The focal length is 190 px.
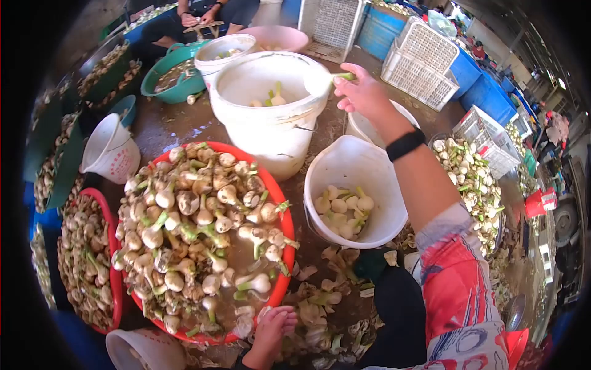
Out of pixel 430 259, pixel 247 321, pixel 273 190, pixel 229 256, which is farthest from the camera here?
pixel 273 190

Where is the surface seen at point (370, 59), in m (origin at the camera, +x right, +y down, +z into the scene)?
(0.502, -1.073, 1.283)

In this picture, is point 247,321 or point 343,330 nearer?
point 247,321

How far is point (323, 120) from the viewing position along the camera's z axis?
2.812 feet

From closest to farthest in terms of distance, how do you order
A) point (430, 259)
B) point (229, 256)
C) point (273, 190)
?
point (430, 259), point (229, 256), point (273, 190)

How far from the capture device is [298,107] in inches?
14.91

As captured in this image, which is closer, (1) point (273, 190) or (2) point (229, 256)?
(2) point (229, 256)

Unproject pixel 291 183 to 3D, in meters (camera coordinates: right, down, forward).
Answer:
(-0.076, -0.014, 0.721)

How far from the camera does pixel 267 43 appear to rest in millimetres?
1020

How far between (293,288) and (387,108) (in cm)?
56.8

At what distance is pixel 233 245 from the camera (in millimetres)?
433

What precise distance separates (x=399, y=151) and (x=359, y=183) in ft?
1.380

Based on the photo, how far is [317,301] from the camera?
0.534 meters

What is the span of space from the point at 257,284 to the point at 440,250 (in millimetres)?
378

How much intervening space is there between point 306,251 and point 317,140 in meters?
0.473

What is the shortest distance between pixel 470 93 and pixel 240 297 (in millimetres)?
2238

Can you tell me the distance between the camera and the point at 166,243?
1.250 ft

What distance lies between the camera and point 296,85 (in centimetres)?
62.3

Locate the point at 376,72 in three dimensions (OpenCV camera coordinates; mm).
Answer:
(492, -867, 1185)

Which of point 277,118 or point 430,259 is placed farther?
point 277,118

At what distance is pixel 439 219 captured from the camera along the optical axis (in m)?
0.202

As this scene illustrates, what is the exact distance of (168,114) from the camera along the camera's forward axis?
2.573ft

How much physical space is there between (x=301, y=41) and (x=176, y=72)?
0.825 meters
